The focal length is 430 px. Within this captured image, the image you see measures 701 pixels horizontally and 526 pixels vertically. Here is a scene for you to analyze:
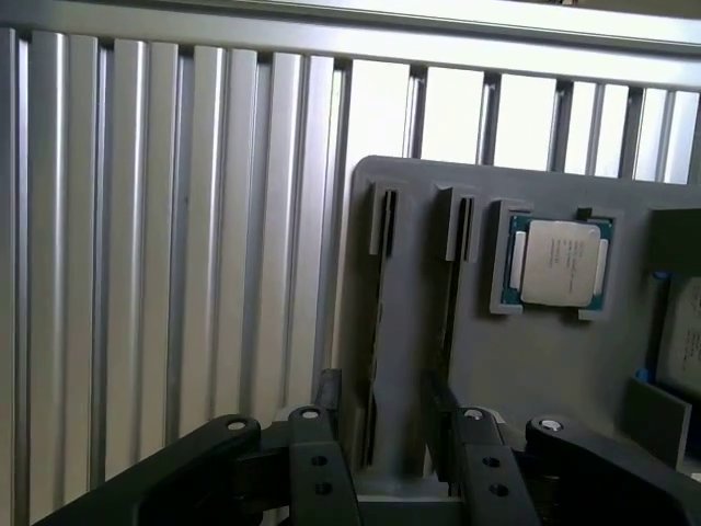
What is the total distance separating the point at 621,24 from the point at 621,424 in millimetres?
219

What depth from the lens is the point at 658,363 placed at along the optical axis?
0.754 ft

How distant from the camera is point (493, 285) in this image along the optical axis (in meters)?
0.220

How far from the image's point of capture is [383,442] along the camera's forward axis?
234 millimetres

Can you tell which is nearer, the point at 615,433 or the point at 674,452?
the point at 674,452

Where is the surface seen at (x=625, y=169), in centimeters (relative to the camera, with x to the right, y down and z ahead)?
(15.4, -5.5, 23.8)

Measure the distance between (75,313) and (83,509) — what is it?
19.4 cm

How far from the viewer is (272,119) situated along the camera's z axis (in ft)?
0.749

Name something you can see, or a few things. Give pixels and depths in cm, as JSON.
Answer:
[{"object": "processor chip", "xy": [556, 263], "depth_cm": 21.6}, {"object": "holder", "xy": [415, 361], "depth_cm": 23.1}]

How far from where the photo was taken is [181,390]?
24.0cm

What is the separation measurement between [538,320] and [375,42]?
0.566ft

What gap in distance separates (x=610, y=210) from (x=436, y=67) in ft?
0.384

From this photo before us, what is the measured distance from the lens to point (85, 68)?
223mm

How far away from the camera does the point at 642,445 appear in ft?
0.734

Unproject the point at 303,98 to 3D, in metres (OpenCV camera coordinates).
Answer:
(-0.024, -0.090, 0.229)

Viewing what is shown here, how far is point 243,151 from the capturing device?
230 mm
